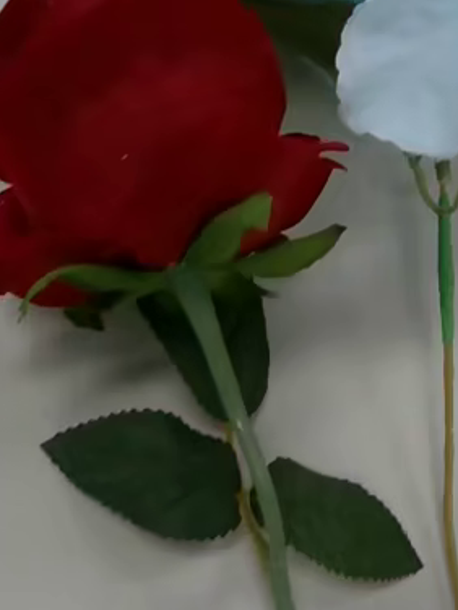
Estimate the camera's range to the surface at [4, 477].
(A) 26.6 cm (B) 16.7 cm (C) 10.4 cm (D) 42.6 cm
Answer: (B) 16.7 cm
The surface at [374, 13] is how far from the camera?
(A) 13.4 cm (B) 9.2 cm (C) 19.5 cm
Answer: (A) 13.4 cm
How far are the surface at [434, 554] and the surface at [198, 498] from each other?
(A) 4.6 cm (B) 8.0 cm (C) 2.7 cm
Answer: (B) 8.0 cm
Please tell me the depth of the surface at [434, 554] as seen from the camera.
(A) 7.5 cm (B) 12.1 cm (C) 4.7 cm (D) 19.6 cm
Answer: (D) 19.6 cm
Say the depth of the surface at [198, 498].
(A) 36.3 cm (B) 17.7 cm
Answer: (B) 17.7 cm
